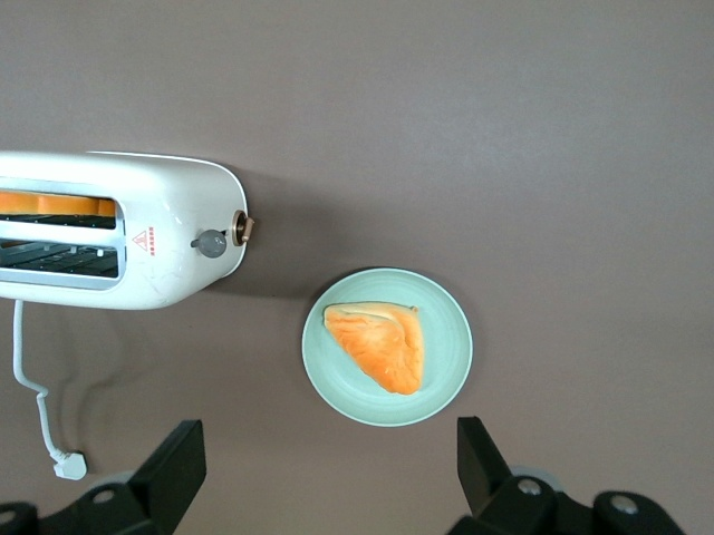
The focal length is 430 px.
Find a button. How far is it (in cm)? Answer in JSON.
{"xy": [211, 242], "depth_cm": 36.2}
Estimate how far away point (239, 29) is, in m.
0.460
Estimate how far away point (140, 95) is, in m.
0.482
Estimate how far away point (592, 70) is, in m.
0.445
